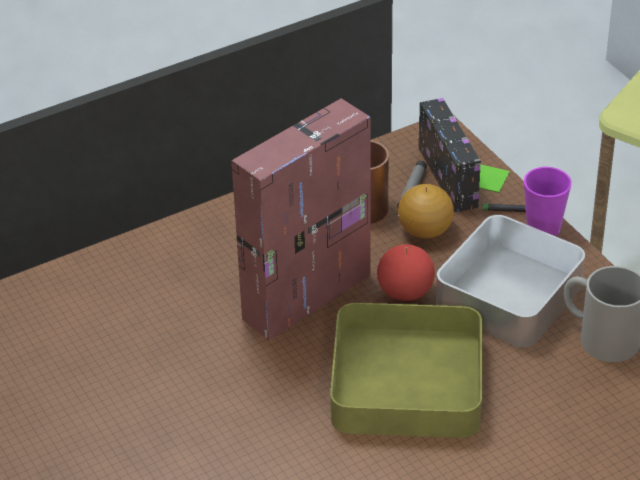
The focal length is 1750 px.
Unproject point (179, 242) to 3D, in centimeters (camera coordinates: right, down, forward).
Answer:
(-20.9, 0.4, 260.8)

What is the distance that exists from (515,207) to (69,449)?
779 mm

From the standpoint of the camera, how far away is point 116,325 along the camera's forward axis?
247.7 centimetres

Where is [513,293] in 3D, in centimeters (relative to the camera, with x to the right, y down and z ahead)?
(27.7, 7.7, 250.6)

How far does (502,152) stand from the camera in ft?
13.705

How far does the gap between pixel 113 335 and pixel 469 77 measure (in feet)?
6.977

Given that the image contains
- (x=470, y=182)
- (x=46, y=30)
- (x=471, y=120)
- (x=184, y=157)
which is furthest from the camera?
(x=46, y=30)

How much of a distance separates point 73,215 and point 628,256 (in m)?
1.528

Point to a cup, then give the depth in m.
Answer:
(546, 198), 2.531 m

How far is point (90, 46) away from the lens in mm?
4540

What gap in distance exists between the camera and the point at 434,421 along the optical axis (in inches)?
90.04

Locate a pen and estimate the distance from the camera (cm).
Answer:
(504,207), 264.0 cm

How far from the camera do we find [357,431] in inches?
90.94

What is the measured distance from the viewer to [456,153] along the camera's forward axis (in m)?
2.607

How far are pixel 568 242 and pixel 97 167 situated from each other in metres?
0.770

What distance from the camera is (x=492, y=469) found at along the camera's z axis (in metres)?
2.262

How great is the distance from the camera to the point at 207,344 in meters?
2.444

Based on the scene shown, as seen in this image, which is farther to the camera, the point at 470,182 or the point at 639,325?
the point at 470,182

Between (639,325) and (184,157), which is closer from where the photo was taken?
(639,325)
